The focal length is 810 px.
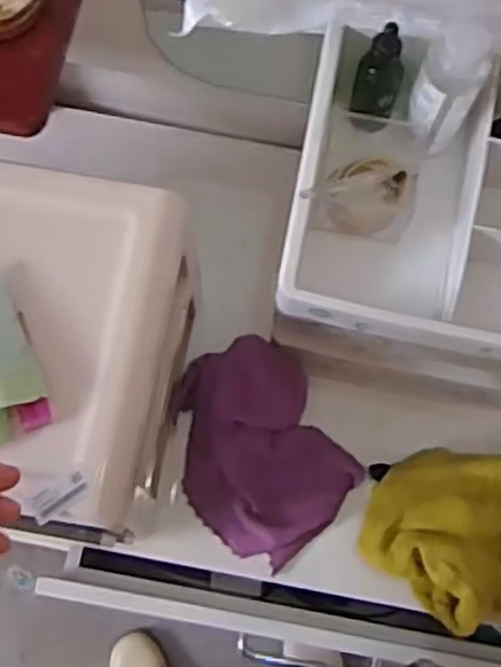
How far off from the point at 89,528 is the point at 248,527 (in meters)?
0.195

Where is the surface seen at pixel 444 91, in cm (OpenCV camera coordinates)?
(12.5, -15.6, 52.4)

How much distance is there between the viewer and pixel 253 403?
2.224 feet

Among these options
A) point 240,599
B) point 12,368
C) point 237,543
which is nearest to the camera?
point 12,368

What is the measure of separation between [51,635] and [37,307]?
1.050m

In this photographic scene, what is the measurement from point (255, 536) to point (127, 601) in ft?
0.544

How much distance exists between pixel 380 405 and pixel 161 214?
0.878ft

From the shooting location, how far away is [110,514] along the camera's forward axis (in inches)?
20.22

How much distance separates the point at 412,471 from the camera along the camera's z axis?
0.683 metres

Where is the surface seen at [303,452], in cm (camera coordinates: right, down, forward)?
(4.5, 10.2, 68.5)

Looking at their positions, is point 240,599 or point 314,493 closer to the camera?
point 314,493

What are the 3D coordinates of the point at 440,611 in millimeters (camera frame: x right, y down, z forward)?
(156, 228, 651)

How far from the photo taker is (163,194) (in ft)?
1.848

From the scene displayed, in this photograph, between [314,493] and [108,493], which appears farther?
[314,493]

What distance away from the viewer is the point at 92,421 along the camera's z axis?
0.514m

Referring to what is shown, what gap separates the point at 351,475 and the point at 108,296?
0.276 metres

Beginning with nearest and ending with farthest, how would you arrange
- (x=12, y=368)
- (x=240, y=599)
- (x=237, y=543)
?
(x=12, y=368) < (x=237, y=543) < (x=240, y=599)

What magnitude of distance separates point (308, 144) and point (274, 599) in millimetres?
450

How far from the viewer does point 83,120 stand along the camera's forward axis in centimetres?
82.6

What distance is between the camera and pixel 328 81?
1.749 feet

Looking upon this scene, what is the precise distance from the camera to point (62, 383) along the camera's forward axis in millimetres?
522

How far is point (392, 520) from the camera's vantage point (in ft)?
2.143
